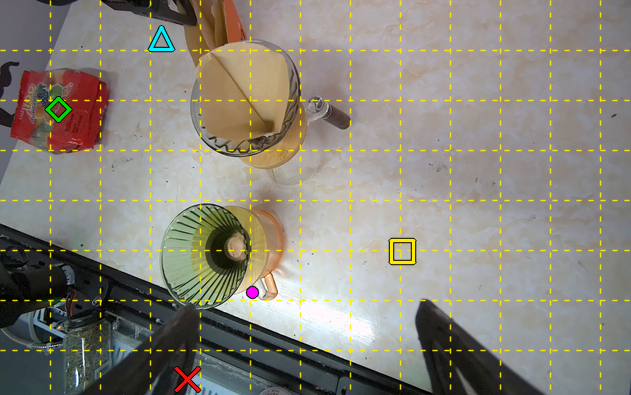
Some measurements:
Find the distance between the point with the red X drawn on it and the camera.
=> roughly 3.4 inches
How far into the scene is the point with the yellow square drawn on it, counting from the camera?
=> roughly 13.1 inches
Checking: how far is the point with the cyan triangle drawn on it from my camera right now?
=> roughly 18.2 inches
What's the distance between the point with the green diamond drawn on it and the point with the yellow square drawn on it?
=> roughly 25.7 inches
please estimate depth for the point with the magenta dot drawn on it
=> roughly 14.1 inches
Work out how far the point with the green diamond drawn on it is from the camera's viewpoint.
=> roughly 16.2 inches
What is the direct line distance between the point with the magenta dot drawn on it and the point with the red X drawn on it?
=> roughly 11.4 inches
